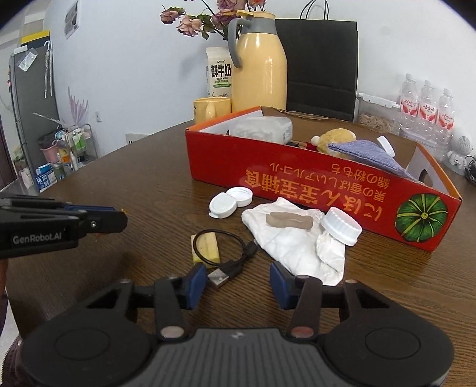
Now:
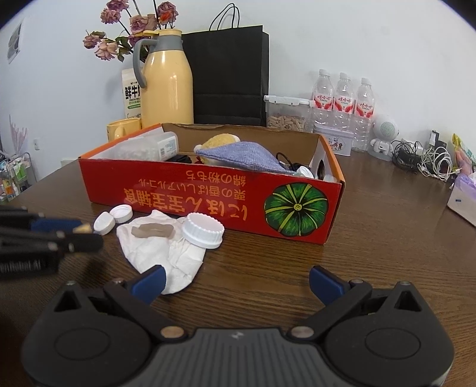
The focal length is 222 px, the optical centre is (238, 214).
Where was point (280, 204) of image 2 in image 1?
[411, 211]
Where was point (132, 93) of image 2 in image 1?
[219, 72]
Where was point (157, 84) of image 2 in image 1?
[252, 65]
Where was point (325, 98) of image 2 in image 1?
[412, 104]
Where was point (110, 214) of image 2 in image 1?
[231, 196]
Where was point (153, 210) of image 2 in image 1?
[279, 198]
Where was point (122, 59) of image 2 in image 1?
[206, 37]
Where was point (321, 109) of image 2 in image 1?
[407, 114]
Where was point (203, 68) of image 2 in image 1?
[295, 56]
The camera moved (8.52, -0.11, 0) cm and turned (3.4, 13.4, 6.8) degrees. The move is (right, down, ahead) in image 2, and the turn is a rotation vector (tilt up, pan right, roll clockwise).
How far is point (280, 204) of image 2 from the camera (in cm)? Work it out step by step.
Same point in image 1: (411, 211)
Lens distortion: too large to triangulate
Estimated depth ~ 20.1 cm
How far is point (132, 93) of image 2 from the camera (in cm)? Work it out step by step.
Same point in image 1: (219, 72)
Lens distortion: too large to triangulate
Estimated depth ~ 53.0 cm
